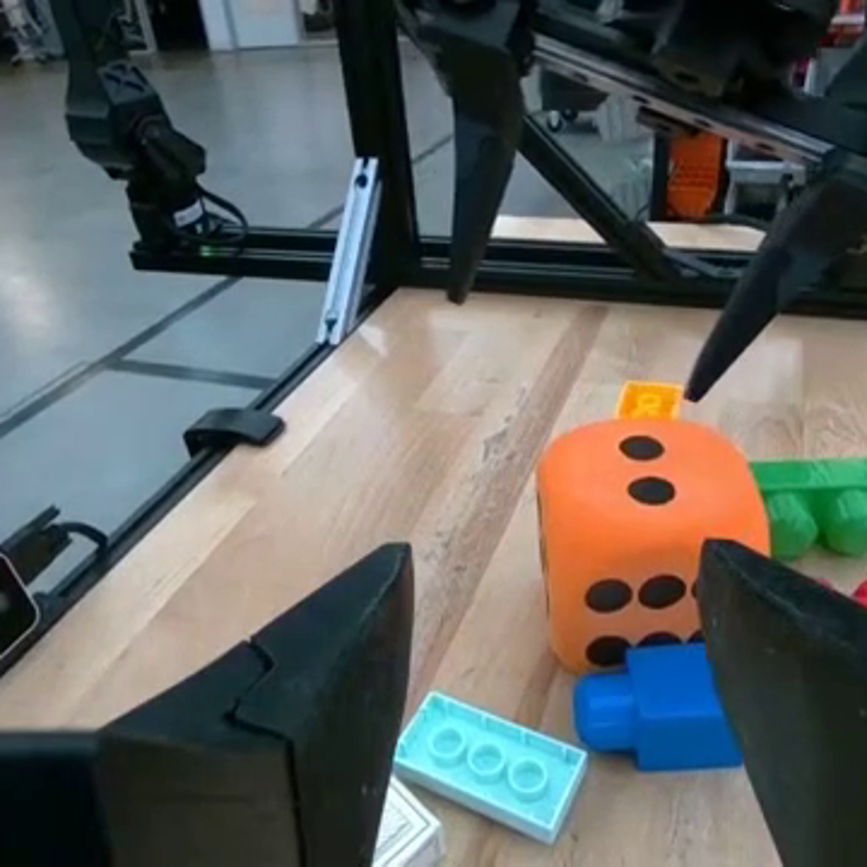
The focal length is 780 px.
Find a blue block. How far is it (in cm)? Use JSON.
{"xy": [482, 759], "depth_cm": 27.5}
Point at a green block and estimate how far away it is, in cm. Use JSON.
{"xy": [824, 492], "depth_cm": 35.3}
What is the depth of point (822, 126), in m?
0.230
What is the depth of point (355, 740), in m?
0.075
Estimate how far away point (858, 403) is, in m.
0.468
